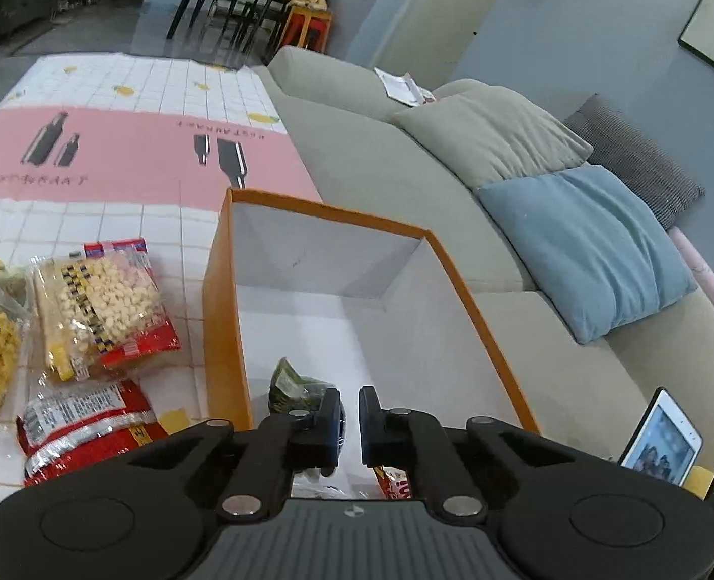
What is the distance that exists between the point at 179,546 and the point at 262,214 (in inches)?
10.53

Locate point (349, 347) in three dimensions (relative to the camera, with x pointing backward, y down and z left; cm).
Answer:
(-35.5, 5.4, 0.7)

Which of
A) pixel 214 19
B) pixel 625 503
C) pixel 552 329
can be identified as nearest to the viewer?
pixel 625 503

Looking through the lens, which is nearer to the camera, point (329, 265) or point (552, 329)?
point (329, 265)

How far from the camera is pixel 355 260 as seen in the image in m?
0.364

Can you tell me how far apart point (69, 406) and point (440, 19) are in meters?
2.707

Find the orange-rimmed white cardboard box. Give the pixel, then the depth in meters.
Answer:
(230, 292), 0.200 meters

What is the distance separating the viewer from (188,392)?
250 mm

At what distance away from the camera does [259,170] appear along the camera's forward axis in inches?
20.05

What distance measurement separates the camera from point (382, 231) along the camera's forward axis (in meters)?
0.344

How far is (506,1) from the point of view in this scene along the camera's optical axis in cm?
115.7

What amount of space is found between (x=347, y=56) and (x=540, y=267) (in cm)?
206.8

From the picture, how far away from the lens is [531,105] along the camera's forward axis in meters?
0.883

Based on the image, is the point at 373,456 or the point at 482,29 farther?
the point at 482,29

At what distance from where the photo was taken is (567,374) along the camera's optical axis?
1.569 feet

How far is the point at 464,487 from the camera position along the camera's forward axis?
0.212 feet

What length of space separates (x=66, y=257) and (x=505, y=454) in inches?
12.96

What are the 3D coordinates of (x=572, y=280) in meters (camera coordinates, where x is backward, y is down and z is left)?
(-0.585, -0.021, -0.379)
